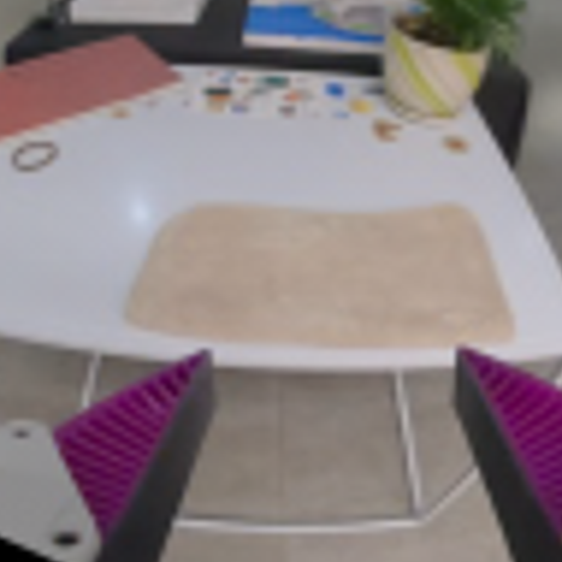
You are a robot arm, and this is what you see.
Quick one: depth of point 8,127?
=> 715 mm
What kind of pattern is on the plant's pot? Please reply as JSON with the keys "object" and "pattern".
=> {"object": "plant pot", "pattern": "stripes"}
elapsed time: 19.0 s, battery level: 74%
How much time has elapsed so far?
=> 19.0 s
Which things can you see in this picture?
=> There is a white table with a beige mat or cloth, a reddish flat sheet, a small ring, scattered colourful little pieces and a potted plant, with purple-lined gripper fingers in front.
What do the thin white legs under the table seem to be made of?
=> Painted metal, it seems
